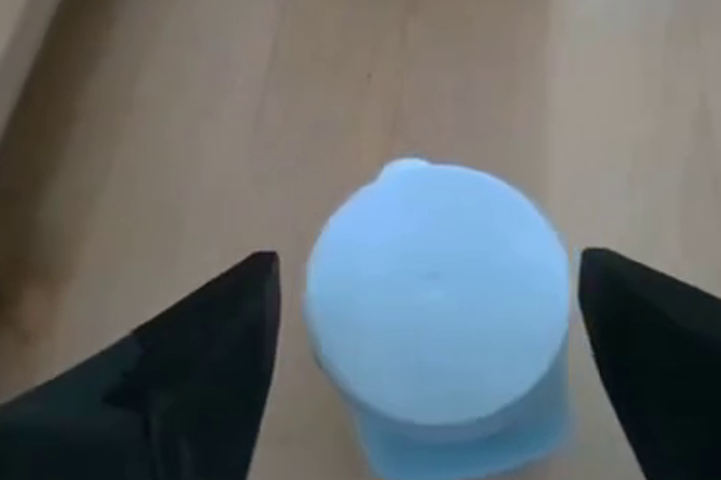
From this vantage point, how far off is the white cap @ (436, 315) in centimetres? Round it. Just the number.

8

